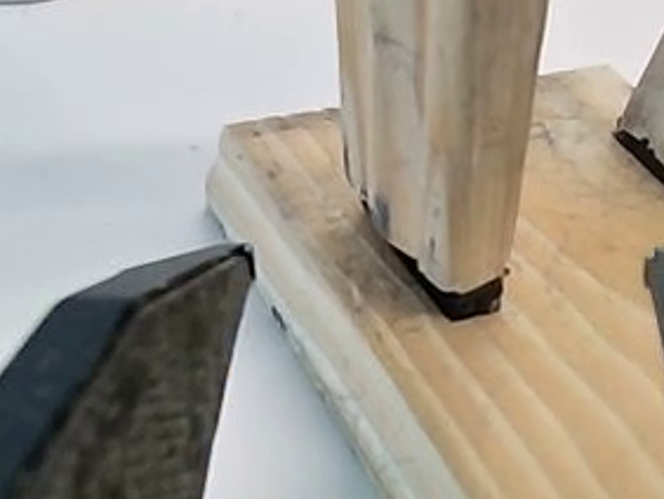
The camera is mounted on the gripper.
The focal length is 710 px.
Prompt: Tell me how far into the scene the surface at <618, 316> sits, measured from the camera. Reply in plain English.
Response: Looks like 143 mm.

Prompt: Straight-line distance, the surface at <632, 387> to the surface at <156, 443>? Reply in plain English.
Response: Roughly 98 mm in a straight line.

Prompt: Can you tell if the surface at <632, 387> is closer to the camera than the surface at <41, 184>?
Response: Yep.

Prompt: I need the actual distance from the surface at <618, 316> to the surface at <41, 184>, not the on-screen one. Reply in plain English.
Response: That's roughly 134 mm.

Prompt: is the surface at <359, 78> behind the surface at <377, 281> depth-wise
Response: Nope.

Prompt: Need depth of the surface at <156, 443> from the camera. Reply in plain English.
Response: Close to 76 mm.

Prompt: distance from camera to the surface at <568, 90>? Reply in plain English.
Response: The depth is 214 mm.

